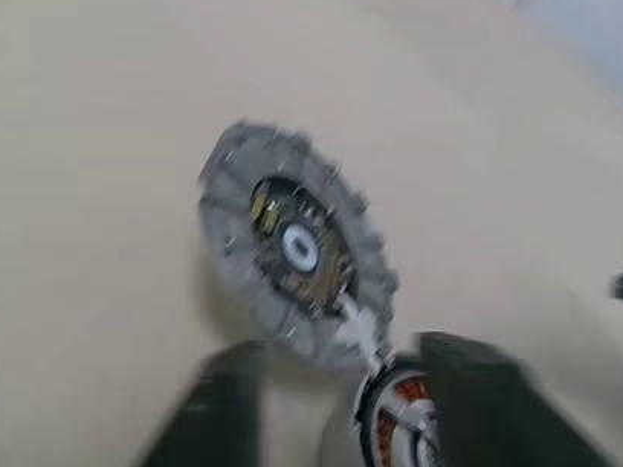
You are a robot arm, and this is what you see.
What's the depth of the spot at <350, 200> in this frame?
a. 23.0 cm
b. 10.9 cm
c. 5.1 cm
a

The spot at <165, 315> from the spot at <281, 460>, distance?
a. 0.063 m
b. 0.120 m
a

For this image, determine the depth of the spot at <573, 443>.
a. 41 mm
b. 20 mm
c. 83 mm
c

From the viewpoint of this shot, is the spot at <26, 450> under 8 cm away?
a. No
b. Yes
a

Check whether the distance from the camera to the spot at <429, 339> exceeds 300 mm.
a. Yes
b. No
b

